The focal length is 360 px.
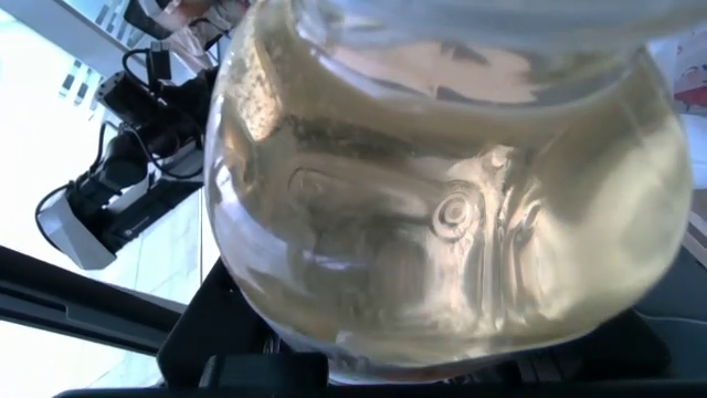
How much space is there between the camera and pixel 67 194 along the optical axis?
0.643 meters

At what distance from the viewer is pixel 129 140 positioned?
589mm

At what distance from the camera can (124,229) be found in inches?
25.98

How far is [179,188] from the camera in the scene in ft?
2.122

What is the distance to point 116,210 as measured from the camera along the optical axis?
65.6 cm

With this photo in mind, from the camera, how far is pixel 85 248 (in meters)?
0.670

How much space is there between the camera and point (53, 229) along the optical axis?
64.8 centimetres

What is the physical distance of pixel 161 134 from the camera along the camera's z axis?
22.56 inches
